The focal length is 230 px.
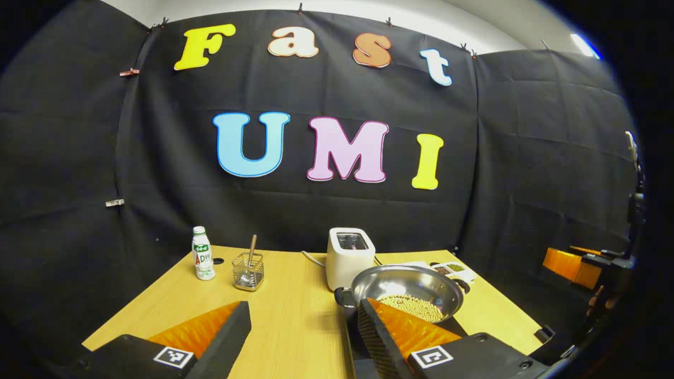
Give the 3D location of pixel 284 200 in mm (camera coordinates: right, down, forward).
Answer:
(-226, 55, 960)

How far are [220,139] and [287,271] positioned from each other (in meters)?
0.665

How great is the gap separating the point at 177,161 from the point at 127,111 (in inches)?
17.20

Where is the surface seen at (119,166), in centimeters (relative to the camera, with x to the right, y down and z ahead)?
(-98.2, -14.3, 68.4)

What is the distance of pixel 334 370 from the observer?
0.310m

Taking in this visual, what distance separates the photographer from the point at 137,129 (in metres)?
0.710

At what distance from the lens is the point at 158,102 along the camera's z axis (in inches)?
28.66

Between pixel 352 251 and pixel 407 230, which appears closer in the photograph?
pixel 352 251

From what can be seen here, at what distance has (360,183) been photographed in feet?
3.397

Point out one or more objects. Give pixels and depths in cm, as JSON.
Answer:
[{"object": "pot", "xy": [408, 288], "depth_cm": 54.6}]

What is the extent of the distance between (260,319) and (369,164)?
0.830m

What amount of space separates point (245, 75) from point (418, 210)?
1.100 meters

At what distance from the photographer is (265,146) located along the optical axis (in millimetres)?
907

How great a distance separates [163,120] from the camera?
29.42 inches

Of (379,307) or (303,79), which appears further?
(303,79)

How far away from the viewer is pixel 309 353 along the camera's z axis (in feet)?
1.185

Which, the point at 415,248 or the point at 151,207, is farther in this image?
the point at 415,248

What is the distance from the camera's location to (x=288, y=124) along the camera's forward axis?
92.4 cm
